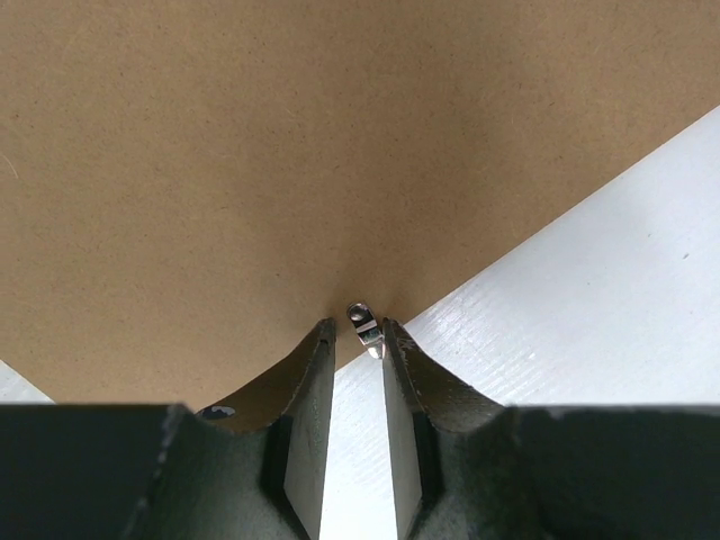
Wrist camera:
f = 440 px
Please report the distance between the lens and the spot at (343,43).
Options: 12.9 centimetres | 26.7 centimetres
12.9 centimetres
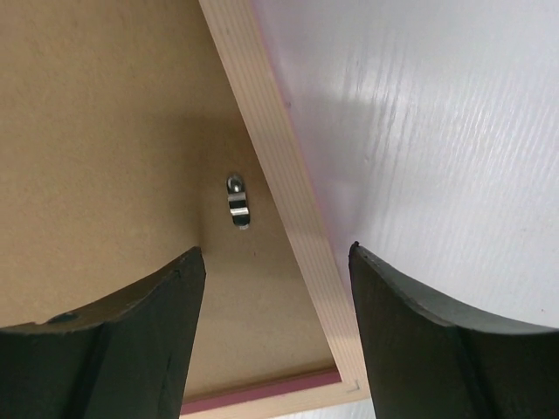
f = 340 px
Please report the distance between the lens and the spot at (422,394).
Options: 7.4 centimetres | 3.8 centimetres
7.4 centimetres
